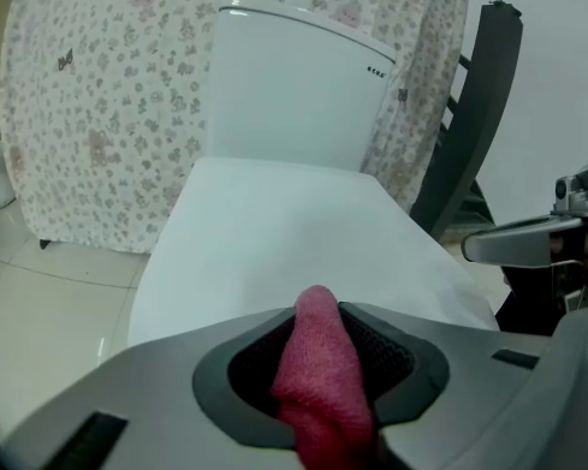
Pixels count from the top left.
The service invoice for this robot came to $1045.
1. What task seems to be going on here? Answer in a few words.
Wiping down a white surface
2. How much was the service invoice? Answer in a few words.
$1045
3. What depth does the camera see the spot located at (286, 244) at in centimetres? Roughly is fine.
19
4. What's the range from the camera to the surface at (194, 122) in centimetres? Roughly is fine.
43
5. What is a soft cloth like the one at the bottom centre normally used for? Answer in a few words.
Wiping and cleaning surfaces
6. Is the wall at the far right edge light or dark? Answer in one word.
Light
